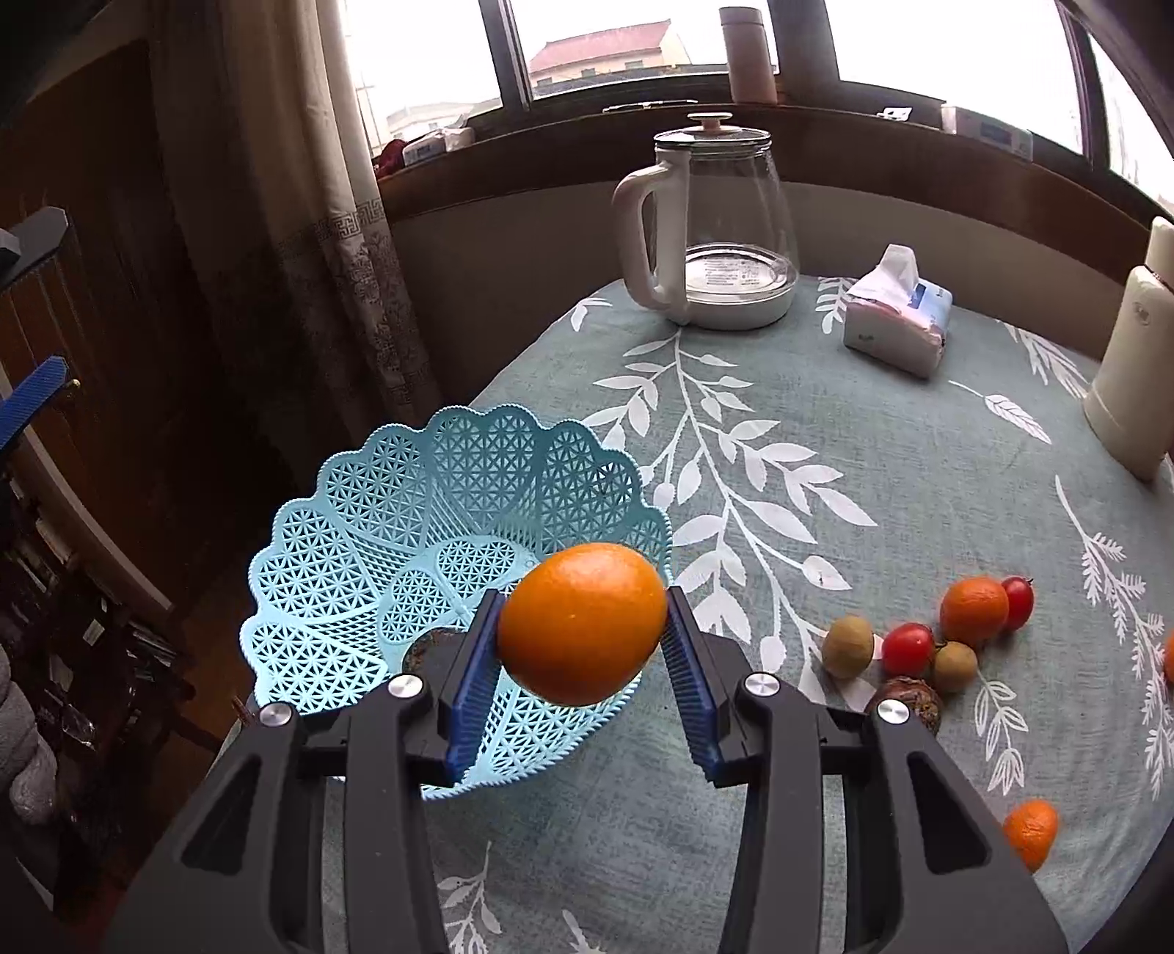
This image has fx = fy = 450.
How far off is the orange located at (580, 624) from whoever took this picture? [cm]
Answer:
Approx. 9.4 cm
How wide is the orange located at (580, 624) where the fingers would close on it? [cm]
Answer:
Approx. 3.4 cm
